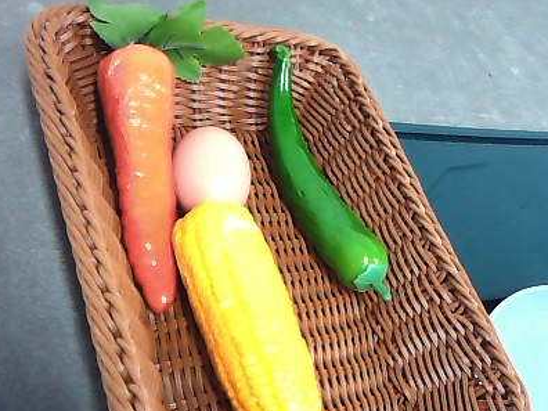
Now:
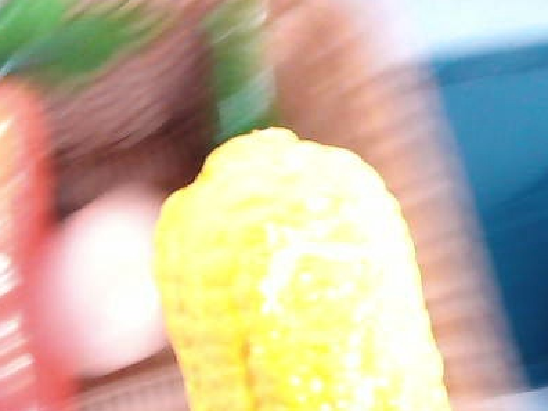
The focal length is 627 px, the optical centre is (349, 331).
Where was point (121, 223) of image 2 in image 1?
[225, 137]
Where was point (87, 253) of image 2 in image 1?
[204, 149]
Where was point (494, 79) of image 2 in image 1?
[421, 142]
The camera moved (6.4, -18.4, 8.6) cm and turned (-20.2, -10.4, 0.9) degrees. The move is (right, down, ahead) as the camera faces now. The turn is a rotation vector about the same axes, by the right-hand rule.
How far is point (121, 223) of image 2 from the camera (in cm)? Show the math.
Match in image 1: (225, 137)
Lens distortion: small
With the camera's turn undone = (225, 137) rotated by (20.2, 10.4, -0.9) degrees = (323, -139)
Shift in y = -139 − 223 = -362 px
Pixels from centre = -139 − 331 = -470 px
Depth = (focal length × move down − pixels from centre × move ahead) / shift = (627 × (-18.4) − (-470) × 8.6) / (-362) = (-11536.8 − (-4042)) / (-362) = -7494.8 / (-362) = 20.7 cm
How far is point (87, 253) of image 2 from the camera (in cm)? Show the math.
Match in image 1: (204, 149)
Lens distortion: small
With the camera's turn undone = (204, 149) rotated by (20.2, 10.4, -0.9) degrees = (300, -119)
Shift in y = -119 − 253 = -372 px
Pixels from centre = -119 − 331 = -450 px
Depth = (focal length × move down − pixels from centre × move ahead) / shift = (627 × (-18.4) − (-450) × 8.6) / (-372) = (-11536.8 − (-3870)) / (-372) = -7666.8 / (-372) = 20.6 cm
